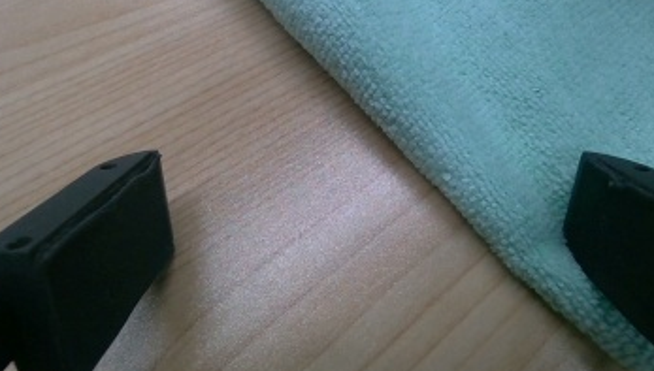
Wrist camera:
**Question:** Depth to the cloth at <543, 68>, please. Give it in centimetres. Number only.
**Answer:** 10.3

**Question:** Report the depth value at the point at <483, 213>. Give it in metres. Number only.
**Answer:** 0.088

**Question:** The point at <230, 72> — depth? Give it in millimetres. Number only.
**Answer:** 115

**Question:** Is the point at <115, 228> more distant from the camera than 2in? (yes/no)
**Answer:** Yes

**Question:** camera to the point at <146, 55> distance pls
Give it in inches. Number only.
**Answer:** 4.6

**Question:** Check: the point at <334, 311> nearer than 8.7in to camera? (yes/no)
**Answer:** Yes

